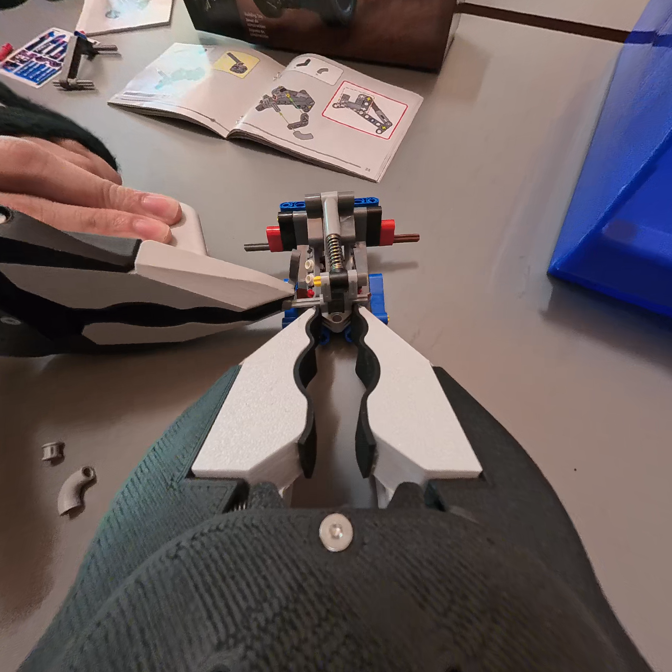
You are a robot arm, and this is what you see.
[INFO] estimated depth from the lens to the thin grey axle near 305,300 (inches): 5.6
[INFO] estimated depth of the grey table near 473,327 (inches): 6.5
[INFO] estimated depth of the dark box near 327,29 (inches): 9.7
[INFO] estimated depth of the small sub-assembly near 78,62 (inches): 11.0
